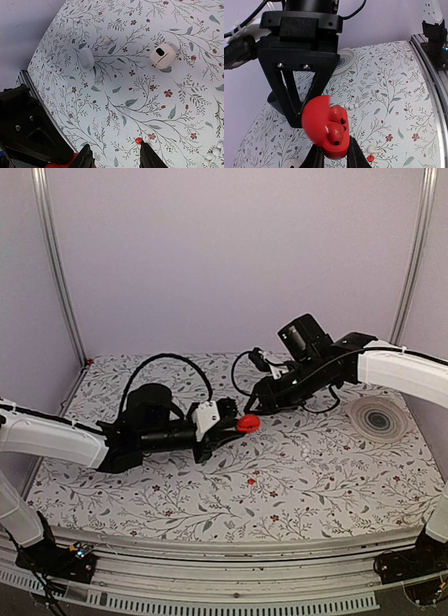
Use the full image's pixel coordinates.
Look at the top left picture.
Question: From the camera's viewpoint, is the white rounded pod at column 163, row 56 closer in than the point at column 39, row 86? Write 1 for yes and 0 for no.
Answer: 1

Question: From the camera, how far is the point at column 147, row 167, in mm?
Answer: 74 millimetres

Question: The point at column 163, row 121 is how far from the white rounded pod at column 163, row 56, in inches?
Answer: 5.2 inches

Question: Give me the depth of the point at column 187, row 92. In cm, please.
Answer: 22.8 centimetres

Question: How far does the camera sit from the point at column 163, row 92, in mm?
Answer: 252 millimetres

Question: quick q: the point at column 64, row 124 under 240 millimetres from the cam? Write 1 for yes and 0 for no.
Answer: 0

